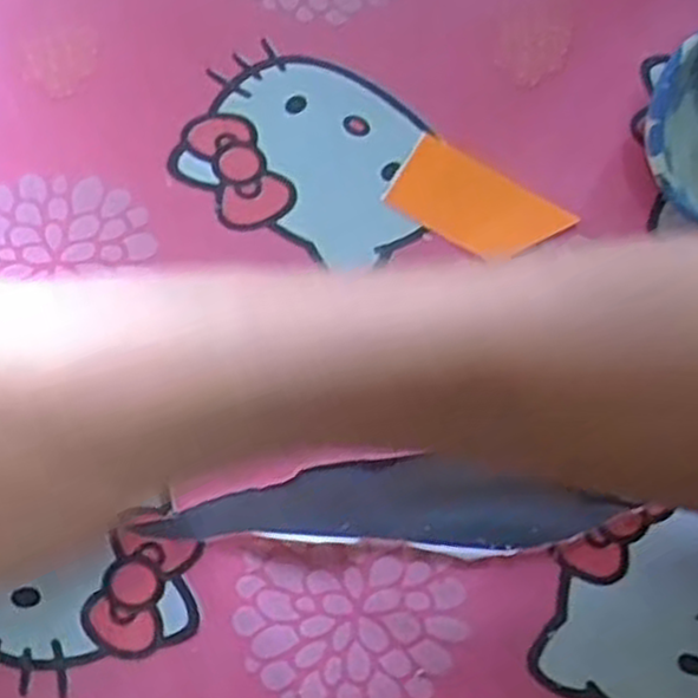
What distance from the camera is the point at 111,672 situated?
0.864ft

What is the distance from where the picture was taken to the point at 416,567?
28.4 centimetres

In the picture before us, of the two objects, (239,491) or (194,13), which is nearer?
(239,491)

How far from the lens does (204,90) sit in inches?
12.80

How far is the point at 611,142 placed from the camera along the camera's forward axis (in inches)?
13.21

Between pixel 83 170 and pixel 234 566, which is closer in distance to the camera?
pixel 234 566

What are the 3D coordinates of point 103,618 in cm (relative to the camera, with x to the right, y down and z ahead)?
(-7.2, 7.9, 26.8)

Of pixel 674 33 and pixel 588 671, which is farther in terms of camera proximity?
pixel 674 33

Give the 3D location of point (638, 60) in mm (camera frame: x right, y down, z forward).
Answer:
(101, -101, 348)

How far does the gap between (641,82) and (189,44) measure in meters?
0.157

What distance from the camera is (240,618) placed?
0.272 m

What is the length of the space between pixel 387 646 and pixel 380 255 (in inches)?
4.89

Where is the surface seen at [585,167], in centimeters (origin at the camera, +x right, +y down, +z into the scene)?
(8.0, -6.1, 33.2)

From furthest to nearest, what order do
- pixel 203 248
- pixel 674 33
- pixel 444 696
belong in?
pixel 674 33 > pixel 203 248 > pixel 444 696

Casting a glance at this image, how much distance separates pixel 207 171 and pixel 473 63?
102 millimetres

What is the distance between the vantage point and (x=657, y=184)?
31.9 centimetres

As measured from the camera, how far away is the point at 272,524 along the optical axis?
282 millimetres

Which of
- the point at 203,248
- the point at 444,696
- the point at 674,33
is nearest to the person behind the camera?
the point at 444,696

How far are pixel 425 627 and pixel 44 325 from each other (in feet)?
0.484

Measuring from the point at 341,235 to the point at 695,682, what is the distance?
173mm

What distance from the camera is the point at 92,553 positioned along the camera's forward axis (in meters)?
0.273

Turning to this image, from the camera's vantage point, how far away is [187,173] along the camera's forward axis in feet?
1.033

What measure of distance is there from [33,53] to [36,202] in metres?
0.055
